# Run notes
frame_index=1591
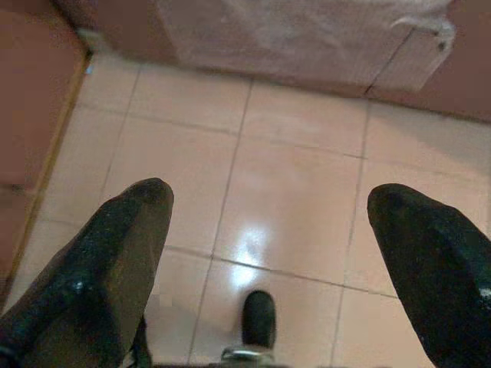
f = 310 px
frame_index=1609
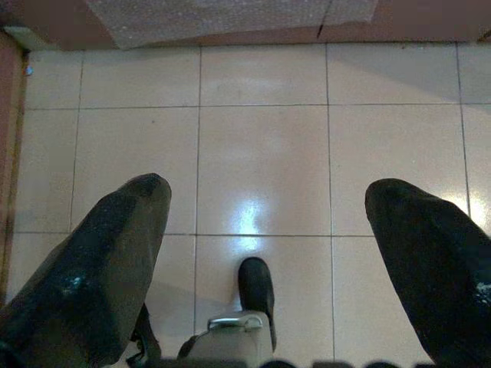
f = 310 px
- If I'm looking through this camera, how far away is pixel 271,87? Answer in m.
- approx. 0.722m
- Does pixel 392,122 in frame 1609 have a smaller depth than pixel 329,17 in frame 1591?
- no
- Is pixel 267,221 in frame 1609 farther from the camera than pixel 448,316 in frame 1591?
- yes
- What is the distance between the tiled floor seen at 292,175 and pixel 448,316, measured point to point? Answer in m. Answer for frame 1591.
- approx. 0.661m
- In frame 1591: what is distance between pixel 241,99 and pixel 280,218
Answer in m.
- approx. 0.314m
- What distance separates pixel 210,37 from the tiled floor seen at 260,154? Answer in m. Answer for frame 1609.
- approx. 0.283m
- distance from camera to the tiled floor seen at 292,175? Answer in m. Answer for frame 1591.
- approx. 0.721m
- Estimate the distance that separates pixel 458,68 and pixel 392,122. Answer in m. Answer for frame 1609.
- approx. 0.208m
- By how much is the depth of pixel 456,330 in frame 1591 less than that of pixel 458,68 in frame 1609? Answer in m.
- 0.648m
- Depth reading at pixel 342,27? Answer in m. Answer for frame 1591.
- approx. 0.497m
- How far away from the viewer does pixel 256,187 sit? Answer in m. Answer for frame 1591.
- approx. 0.717m
